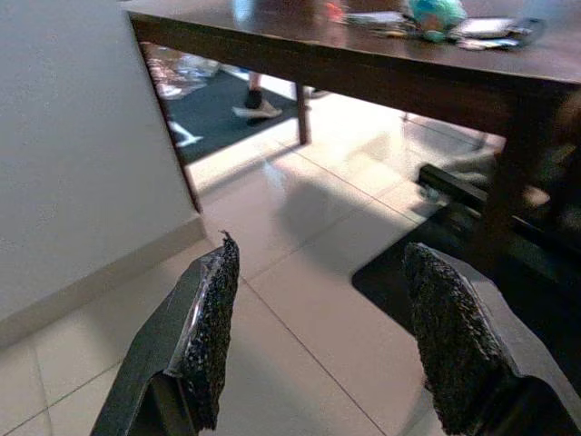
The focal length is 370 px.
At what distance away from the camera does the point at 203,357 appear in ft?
0.24

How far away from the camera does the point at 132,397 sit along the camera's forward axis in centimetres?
6.3

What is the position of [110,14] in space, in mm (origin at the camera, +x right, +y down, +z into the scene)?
(-416, -457, 845)

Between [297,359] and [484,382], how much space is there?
2.961 ft

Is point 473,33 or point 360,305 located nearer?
point 473,33

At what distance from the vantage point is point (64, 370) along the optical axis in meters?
0.95

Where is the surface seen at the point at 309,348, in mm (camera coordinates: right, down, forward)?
(47, 339, 921)

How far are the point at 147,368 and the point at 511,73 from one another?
440mm

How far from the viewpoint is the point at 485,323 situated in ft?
0.24

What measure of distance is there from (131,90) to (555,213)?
1.15 m

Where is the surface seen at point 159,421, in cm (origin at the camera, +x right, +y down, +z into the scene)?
(-2.4, 3.8, 6.6)

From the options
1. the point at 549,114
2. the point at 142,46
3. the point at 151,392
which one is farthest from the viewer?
the point at 142,46

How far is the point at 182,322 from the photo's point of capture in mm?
74

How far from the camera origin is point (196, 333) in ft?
0.24

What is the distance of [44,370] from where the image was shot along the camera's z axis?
956mm

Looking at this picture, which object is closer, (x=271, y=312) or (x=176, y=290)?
(x=176, y=290)

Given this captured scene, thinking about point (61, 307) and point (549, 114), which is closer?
point (549, 114)

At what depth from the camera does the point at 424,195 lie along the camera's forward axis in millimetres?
1277

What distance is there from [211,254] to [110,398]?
0.04 metres

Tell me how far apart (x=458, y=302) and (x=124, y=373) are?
7.0 cm

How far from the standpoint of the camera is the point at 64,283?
3.260 ft

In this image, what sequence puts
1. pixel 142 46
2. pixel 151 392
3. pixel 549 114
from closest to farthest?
pixel 151 392 → pixel 549 114 → pixel 142 46

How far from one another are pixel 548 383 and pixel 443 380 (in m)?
0.03
